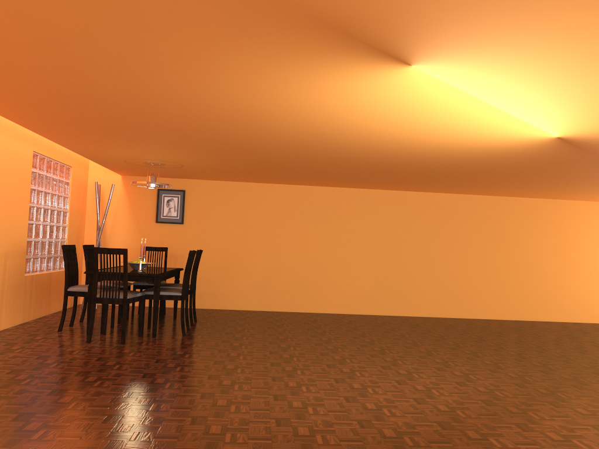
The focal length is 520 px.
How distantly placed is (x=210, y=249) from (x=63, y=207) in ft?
6.15

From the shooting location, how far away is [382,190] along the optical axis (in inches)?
281

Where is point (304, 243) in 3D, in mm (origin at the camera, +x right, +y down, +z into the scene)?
(67, 257, 7018)

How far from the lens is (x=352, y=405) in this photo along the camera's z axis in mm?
2946

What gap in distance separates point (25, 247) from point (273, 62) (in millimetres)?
3896

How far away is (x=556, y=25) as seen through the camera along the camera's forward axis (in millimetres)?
1839

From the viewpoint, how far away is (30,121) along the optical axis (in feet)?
12.6

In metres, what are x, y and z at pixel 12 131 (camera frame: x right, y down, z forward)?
(-2.62, -0.85, 4.73)

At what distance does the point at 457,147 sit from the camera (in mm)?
4022

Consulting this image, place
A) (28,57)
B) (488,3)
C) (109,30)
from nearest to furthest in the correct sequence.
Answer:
1. (488,3)
2. (109,30)
3. (28,57)

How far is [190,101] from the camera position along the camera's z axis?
3.07 meters

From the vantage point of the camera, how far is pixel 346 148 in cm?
430

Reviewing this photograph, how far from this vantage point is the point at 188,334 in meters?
4.93

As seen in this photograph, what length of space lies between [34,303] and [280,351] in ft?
9.19

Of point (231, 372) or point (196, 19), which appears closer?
point (196, 19)

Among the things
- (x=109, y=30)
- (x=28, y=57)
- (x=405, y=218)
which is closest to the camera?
(x=109, y=30)

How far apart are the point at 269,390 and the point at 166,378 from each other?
697 millimetres

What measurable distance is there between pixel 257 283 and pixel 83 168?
268 centimetres

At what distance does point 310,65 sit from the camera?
2368 millimetres

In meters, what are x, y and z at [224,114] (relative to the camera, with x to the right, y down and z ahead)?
(-0.48, -0.71, 3.35)

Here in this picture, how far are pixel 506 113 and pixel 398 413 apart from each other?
1810mm

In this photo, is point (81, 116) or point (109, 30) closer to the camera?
point (109, 30)

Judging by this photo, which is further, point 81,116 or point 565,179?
point 565,179
